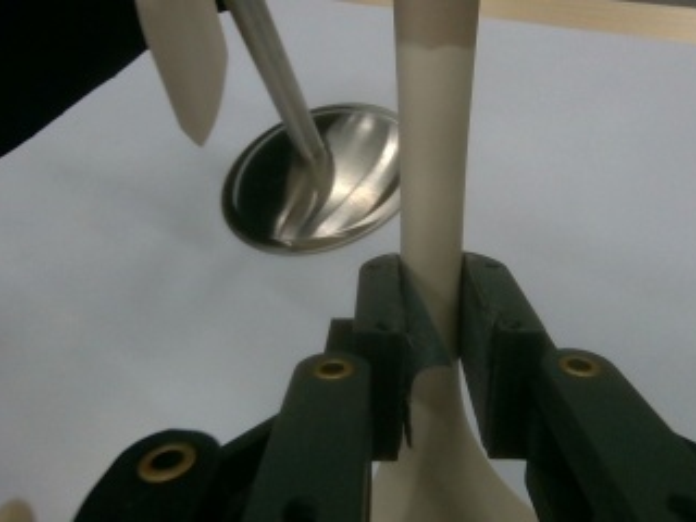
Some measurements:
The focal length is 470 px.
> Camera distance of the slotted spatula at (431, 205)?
About 8.8 cm.
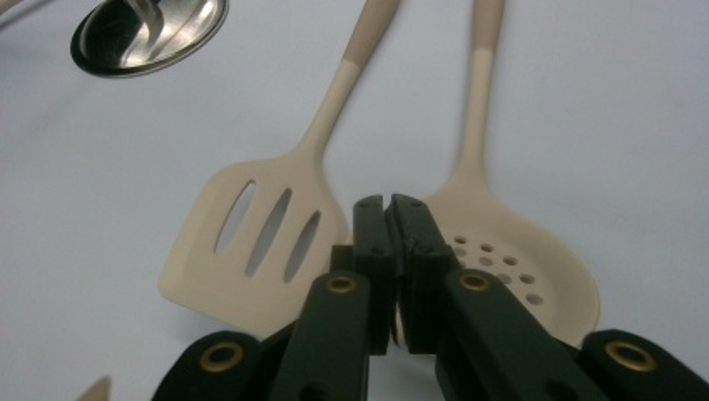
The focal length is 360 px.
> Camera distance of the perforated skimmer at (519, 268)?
About 17.0 cm.
